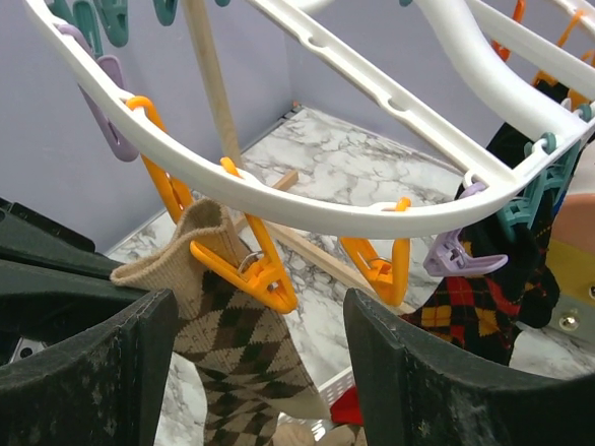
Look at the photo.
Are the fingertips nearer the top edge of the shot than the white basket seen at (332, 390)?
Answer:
Yes.
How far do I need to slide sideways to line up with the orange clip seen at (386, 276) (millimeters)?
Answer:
Right 63 millimeters.
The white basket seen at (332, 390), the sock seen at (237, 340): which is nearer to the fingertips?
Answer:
The sock.
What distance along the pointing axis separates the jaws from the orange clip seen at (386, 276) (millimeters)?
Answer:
36 millimeters.
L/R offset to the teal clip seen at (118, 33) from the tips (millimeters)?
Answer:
Left 104 millimeters.
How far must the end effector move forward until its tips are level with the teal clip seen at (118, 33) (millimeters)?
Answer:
218 millimeters.
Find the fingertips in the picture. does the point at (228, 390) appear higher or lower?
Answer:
Lower.
